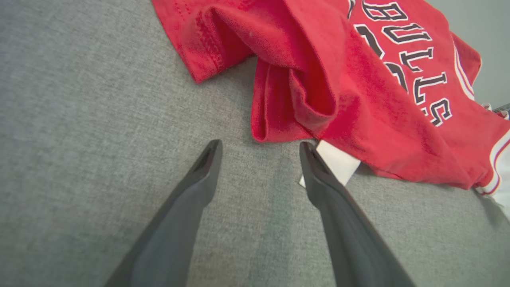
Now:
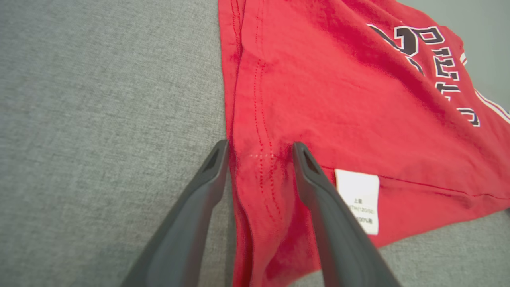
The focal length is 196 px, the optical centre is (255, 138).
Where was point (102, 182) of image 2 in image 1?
[117, 60]
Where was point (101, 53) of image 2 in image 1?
out of view
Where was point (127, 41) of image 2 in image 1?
out of view
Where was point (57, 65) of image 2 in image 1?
out of view
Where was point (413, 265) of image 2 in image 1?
[381, 189]
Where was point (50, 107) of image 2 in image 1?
out of view
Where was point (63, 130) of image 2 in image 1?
[84, 12]
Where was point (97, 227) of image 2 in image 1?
[110, 93]
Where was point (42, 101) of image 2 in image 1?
out of view
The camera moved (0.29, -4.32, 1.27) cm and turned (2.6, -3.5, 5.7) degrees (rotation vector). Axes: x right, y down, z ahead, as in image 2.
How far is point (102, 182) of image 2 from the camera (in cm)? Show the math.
Same point in image 1: (117, 60)
Lens distortion: small
Without the rotation = (117, 60) rotated by (-2.6, 3.5, -5.7) degrees = (130, 86)
Parallax in y = 86 − 182 = -96 px
Pixels from centre = 86 − 138 = -52 px
Depth = (focal length × move down − pixels from centre × move ahead) / parallax = (196 × (-4.32) − (-52) × 1.27) / (-96) = (-846.72 − (-66.04)) / (-96) = -780.68 / (-96) = 8.1 cm
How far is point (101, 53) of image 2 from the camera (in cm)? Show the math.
Same point in image 1: out of view, so can't triangulate
Depth ≈ 10.2 cm
